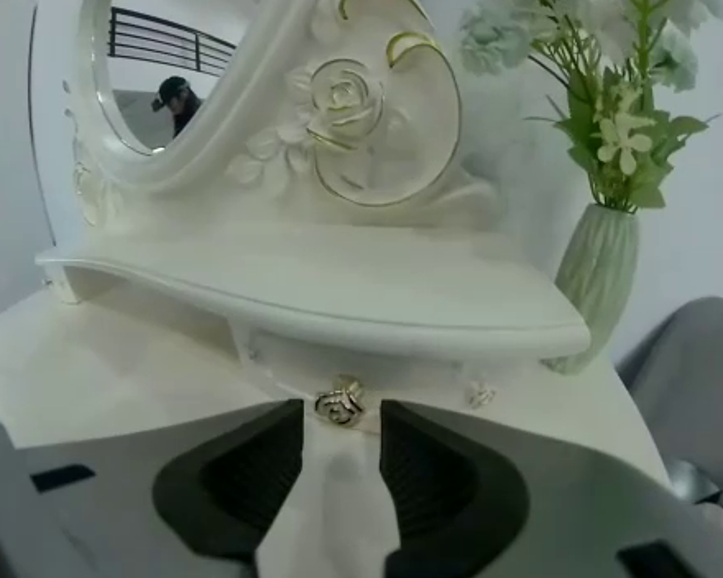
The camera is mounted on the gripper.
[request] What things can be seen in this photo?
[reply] White dressing table, mirror, drawer with a rose-shaped knob, vase of flowers, grey chair, gripper jaws
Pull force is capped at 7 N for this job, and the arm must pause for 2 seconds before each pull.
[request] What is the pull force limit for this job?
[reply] The pull force limit is 7 N.
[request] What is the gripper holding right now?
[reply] Nothing
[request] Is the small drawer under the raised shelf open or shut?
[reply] Shut
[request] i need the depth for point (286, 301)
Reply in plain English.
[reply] Somewhere near 0.096 m.
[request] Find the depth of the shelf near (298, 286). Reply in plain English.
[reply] Approximately 0.108 m.
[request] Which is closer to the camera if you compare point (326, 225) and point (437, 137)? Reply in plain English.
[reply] Point (437, 137).
